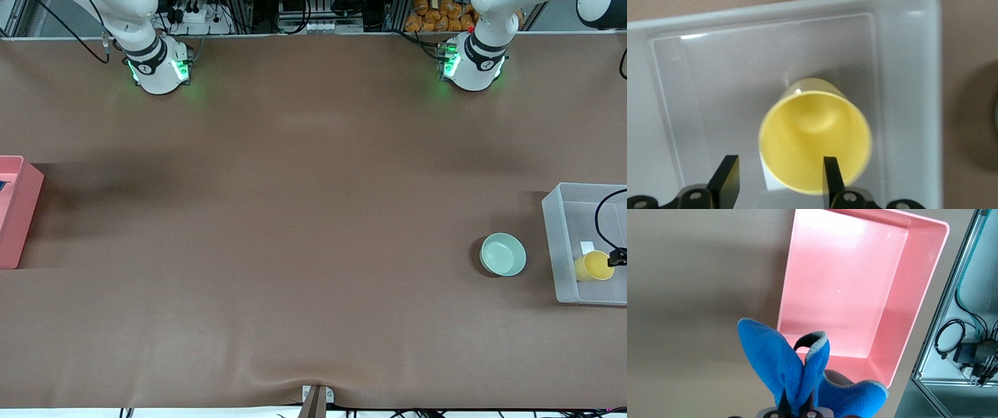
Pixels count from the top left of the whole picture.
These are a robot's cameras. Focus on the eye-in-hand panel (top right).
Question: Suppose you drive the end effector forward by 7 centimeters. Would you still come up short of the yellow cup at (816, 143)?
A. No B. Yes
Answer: B

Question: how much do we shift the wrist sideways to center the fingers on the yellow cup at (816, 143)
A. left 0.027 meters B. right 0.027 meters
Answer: B

